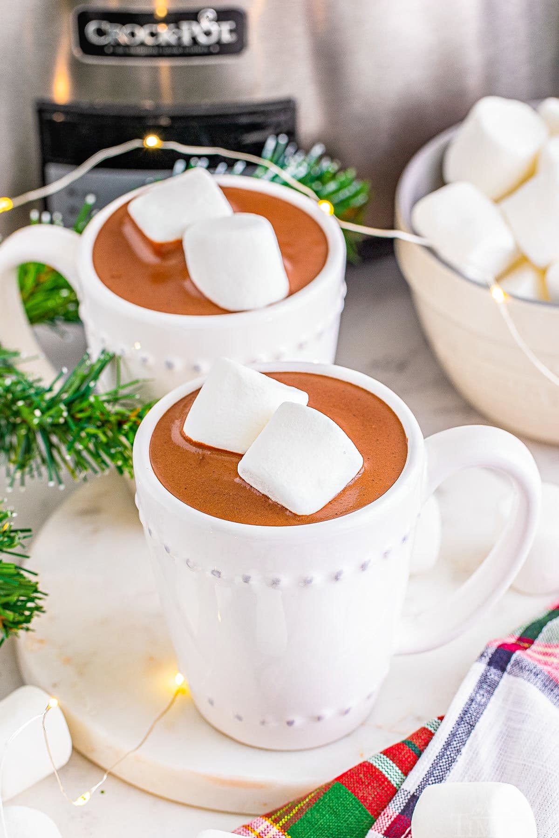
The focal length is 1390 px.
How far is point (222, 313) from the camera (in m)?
0.476
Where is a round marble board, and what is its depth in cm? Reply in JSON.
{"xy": [140, 662], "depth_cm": 48.3}
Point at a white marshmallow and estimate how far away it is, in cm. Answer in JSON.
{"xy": [301, 459], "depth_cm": 39.5}
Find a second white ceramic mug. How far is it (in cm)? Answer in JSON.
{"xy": [315, 585], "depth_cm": 39.8}
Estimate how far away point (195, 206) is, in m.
0.496
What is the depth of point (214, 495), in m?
0.401
